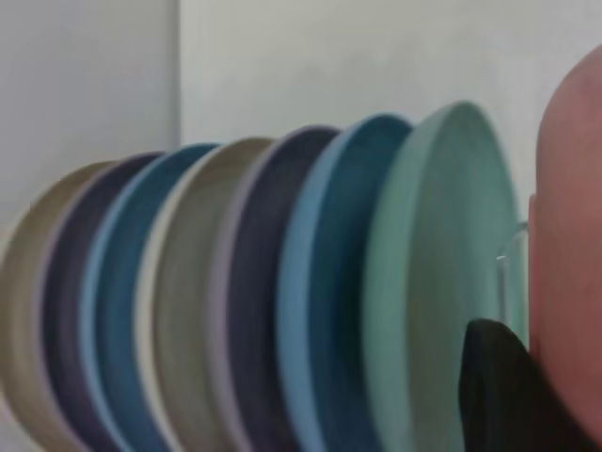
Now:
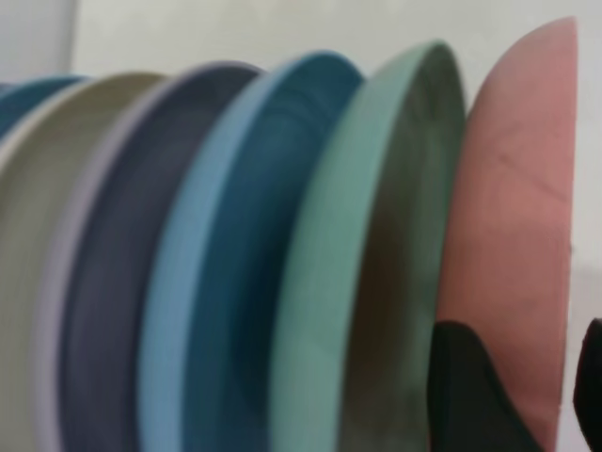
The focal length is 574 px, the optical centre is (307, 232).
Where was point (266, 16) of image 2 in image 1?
[347, 76]
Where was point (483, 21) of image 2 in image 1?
[530, 66]
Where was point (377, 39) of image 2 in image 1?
[441, 87]
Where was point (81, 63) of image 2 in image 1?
[197, 125]
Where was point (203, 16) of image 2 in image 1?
[295, 80]
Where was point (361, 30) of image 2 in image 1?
[427, 82]
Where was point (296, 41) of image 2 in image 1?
[373, 95]
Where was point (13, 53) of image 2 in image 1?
[142, 121]
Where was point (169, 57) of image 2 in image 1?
[269, 116]
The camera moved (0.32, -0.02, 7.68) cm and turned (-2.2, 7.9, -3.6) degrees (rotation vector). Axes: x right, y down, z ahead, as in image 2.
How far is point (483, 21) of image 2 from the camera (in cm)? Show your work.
In image 1: (530, 66)
Lens distortion: small
Without the rotation = (530, 66) rotated by (2.2, -7.9, 3.6) degrees = (455, 61)
Disparity in y = 61 − 21 = 40 px
Pixels from centre = 61 − 232 = -171 px
Depth = (focal length × move down − pixels from centre × move ahead) / disparity = (574 × (-0.02) − (-171) × 7.68) / 40 = (-11.48 − (-1313.28)) / 40 = 1301.8 / 40 = 32.5 cm
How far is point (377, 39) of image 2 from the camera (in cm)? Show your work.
In image 1: (441, 87)
Lens distortion: small
Without the rotation = (441, 87) rotated by (2.2, -7.9, 3.6) degrees = (370, 73)
Disparity in y = 73 − 39 = 34 px
Pixels from centre = 73 − 232 = -159 px
Depth = (focal length × move down − pixels from centre × move ahead) / disparity = (574 × (-0.02) − (-159) × 7.68) / 34 = (-11.48 − (-1221.12)) / 34 = 1209.64 / 34 = 35.6 cm
